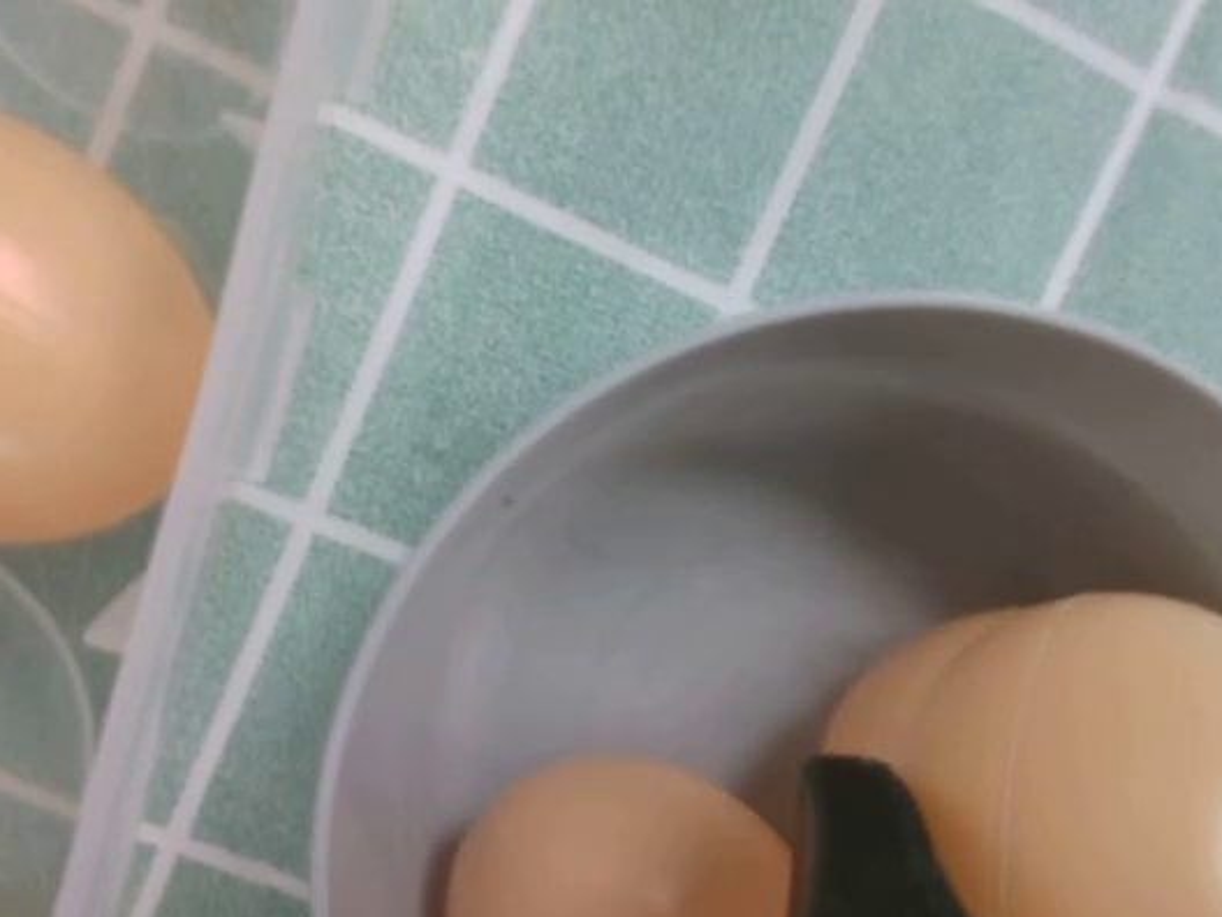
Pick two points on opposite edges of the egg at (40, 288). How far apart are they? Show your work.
Actual size ~ 4.3 cm
Endpoints: (40, 133), (40, 540)
Apparent size = 540 - 133 = 407 px
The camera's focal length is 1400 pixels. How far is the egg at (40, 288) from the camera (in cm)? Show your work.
Depth = focal length * actual size / apparent size = 1400 * 4.3 / 407 = 14.8 cm
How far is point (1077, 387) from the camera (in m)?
0.157
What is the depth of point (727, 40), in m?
0.180
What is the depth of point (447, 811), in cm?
18.3
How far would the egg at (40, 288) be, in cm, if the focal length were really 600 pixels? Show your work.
Depth = focal length * actual size / apparent size = 600 * 4.3 / 407 = 6.3 cm
